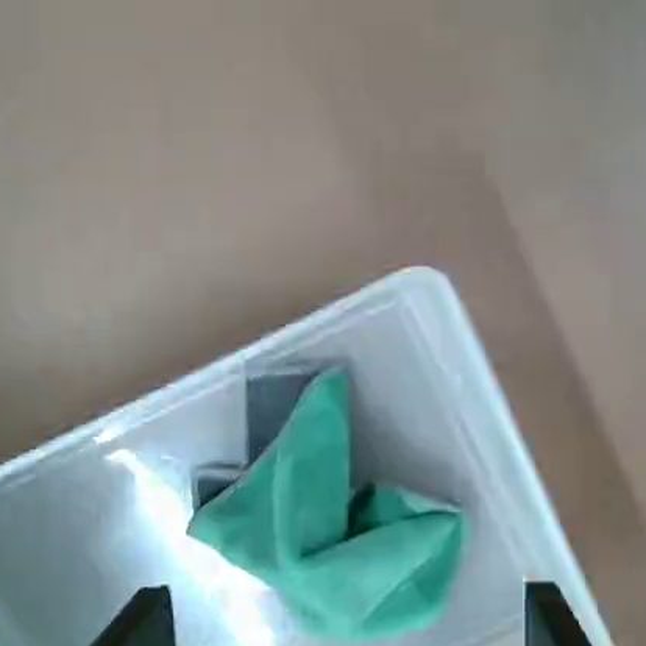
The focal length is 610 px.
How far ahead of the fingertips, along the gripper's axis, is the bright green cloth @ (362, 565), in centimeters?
approximately 13.9 centimeters
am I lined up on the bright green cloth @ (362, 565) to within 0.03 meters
no
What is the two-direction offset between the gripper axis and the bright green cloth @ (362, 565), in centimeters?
left: 0.4 centimeters, down: 5.6 centimeters
